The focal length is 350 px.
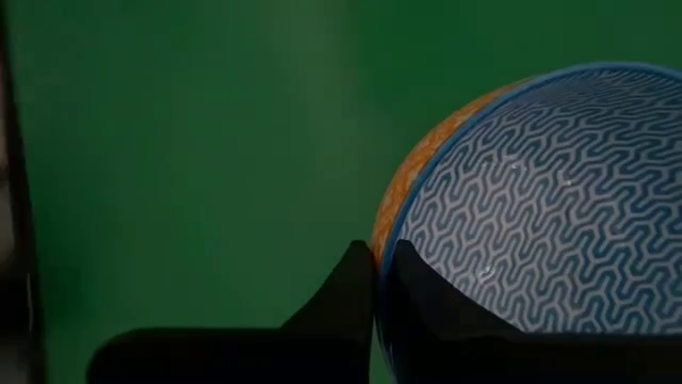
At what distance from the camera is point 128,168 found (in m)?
0.231

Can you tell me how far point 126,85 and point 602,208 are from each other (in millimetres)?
283

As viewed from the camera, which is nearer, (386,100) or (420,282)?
(420,282)

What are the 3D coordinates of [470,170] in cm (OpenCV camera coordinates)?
(4.5, -0.8, 12.2)

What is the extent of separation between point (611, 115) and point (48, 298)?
1.085 ft

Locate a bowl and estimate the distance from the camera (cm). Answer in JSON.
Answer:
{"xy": [533, 203], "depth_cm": 12.8}

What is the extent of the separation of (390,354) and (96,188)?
0.238 meters

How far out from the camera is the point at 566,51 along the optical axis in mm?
179

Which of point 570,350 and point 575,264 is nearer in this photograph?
point 570,350

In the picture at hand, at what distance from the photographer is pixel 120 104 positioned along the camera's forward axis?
0.781 ft

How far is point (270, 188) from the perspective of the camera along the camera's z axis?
0.207 m

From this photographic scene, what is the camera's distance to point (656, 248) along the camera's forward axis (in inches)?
4.91

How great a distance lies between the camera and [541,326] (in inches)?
5.04

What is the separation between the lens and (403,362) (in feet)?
0.250

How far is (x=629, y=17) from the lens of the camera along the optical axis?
17.4 centimetres

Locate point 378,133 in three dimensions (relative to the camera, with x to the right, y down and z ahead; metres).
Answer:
(0.021, -0.034, 0.196)

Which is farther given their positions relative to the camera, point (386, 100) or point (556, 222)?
point (386, 100)

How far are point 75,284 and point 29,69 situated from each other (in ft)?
0.549
